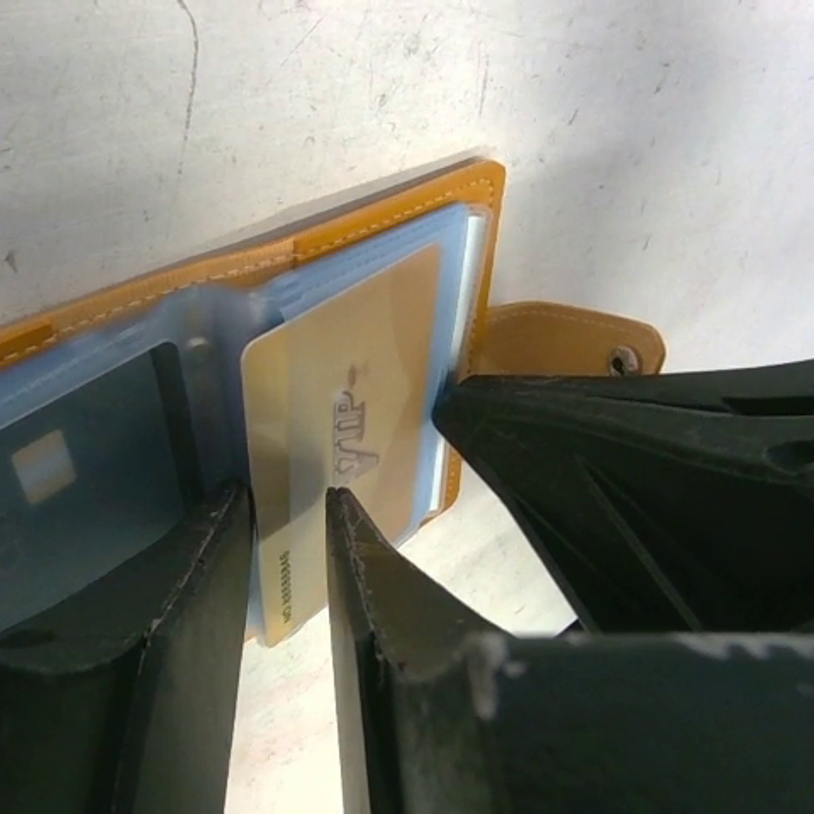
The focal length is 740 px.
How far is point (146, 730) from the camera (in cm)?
6.1
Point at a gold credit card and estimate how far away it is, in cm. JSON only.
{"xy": [338, 368], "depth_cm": 14.7}
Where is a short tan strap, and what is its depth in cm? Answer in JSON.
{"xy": [546, 338], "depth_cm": 17.1}
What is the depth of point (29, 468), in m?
0.114
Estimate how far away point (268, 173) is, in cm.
12.5
